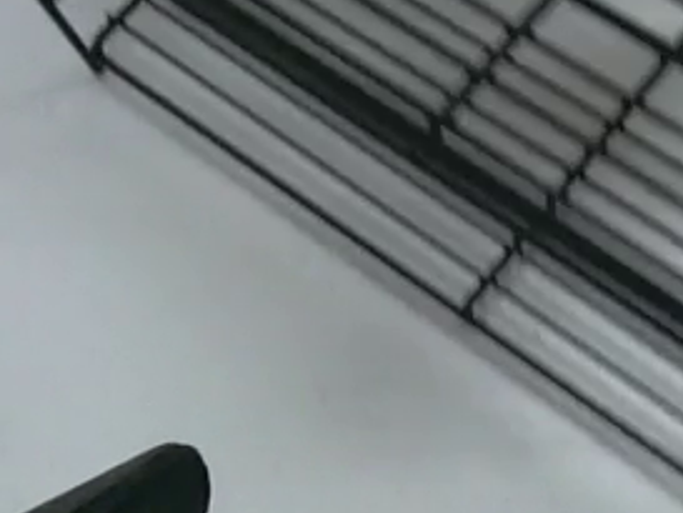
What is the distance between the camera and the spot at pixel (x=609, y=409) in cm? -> 36.6
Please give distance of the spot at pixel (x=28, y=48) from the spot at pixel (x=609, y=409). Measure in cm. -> 31.2
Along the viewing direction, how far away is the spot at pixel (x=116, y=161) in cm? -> 45.7
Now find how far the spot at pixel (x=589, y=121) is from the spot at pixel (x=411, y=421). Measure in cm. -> 14.8
